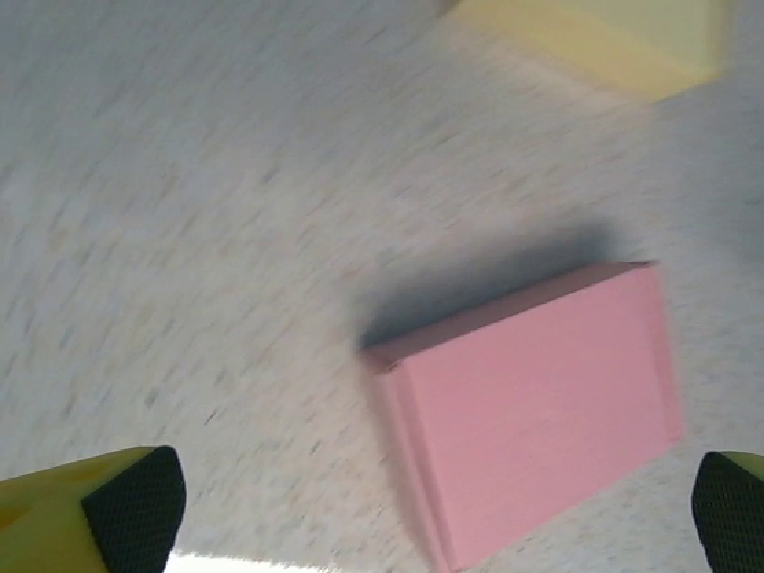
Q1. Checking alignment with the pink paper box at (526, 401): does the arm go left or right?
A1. right

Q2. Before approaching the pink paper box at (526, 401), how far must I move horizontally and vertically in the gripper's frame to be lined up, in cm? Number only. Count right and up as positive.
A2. 4.1, -8.8

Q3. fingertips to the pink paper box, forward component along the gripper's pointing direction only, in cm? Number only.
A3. 12.6

